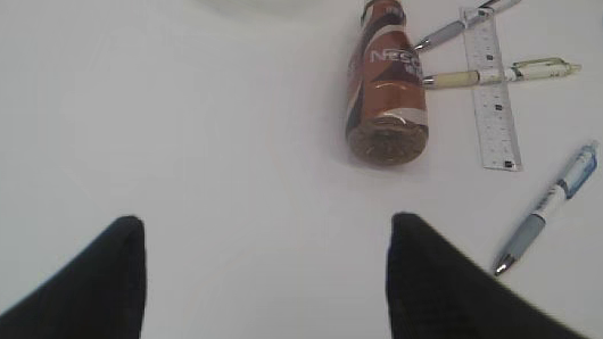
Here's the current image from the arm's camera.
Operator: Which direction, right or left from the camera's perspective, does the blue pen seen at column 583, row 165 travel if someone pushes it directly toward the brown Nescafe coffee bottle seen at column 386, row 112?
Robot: Left.
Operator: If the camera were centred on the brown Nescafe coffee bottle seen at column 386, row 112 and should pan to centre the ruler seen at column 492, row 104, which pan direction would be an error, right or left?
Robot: Left.
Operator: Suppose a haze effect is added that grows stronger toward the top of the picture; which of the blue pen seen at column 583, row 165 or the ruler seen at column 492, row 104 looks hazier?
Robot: The ruler.
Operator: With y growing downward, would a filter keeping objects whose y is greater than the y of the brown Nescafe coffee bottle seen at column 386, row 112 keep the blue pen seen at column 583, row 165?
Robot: Yes.
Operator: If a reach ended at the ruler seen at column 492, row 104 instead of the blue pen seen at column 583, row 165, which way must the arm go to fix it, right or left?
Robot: Right.
